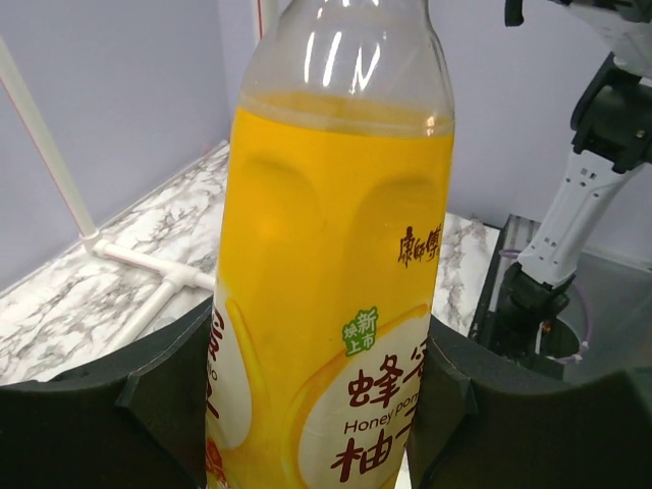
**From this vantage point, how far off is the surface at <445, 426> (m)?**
0.079

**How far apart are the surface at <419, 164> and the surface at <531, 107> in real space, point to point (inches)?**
31.1

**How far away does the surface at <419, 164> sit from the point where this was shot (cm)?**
7.9

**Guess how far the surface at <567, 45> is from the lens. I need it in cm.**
65.7

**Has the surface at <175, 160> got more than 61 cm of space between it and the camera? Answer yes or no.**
Yes

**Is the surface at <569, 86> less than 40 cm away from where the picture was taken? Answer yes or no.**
No

